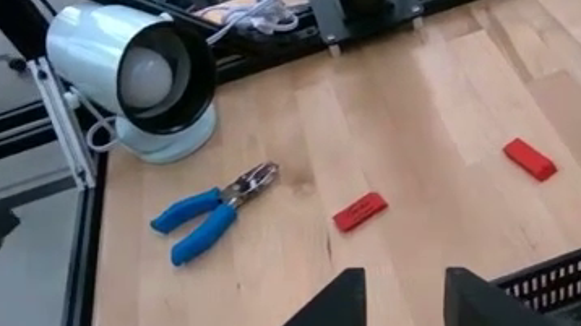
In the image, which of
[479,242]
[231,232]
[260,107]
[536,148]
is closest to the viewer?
[479,242]

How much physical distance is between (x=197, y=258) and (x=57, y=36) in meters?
0.262

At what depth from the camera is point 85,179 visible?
2.085ft

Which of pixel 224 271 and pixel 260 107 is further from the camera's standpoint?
pixel 260 107

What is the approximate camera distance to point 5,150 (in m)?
0.726

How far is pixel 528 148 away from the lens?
47.0cm

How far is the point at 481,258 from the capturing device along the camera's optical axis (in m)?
0.417

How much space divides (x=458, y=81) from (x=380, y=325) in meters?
0.288

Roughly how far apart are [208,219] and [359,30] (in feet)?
0.969

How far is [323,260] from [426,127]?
6.98 inches

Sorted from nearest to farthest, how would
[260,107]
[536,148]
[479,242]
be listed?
[479,242] < [536,148] < [260,107]

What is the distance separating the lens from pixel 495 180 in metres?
0.463

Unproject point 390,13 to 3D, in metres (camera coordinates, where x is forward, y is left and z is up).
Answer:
(0.640, -0.122, 0.180)

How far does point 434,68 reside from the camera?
587 millimetres

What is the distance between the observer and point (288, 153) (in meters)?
0.571

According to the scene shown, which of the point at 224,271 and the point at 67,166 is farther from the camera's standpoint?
the point at 67,166

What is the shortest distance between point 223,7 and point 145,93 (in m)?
0.206

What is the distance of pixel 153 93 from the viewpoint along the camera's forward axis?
1.776 feet

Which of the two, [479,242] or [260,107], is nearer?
[479,242]

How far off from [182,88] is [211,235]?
0.160m

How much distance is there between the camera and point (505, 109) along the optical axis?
20.31 inches

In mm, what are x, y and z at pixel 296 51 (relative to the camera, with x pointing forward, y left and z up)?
(670, -9, 138)

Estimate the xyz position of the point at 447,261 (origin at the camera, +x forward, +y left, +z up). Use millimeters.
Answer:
(426, -131, -83)
